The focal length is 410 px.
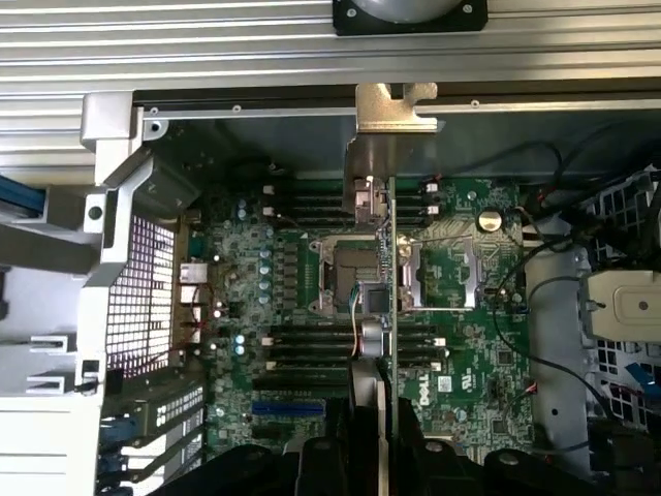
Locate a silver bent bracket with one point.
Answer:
(378, 155)

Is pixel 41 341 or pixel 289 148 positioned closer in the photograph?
pixel 289 148

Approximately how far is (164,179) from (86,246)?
0.605ft

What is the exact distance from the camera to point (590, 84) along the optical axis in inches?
9.03

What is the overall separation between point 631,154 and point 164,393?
1.295 feet

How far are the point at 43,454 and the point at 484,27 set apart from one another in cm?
60.8

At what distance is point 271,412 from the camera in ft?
1.162

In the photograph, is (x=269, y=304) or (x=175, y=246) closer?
(x=175, y=246)

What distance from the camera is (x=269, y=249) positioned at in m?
0.378

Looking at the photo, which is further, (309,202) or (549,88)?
(309,202)

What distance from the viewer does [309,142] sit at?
11.38 inches

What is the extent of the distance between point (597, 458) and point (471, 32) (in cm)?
40.3

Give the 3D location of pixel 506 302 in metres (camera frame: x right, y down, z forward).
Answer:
(0.157, 0.044, 0.360)

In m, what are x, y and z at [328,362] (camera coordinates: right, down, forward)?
(-0.001, 0.096, 0.359)

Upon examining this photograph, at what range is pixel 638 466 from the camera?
0.897 feet

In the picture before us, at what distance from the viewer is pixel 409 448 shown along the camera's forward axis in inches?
3.94

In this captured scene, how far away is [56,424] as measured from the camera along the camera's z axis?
15.12 inches

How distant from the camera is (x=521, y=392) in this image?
349mm
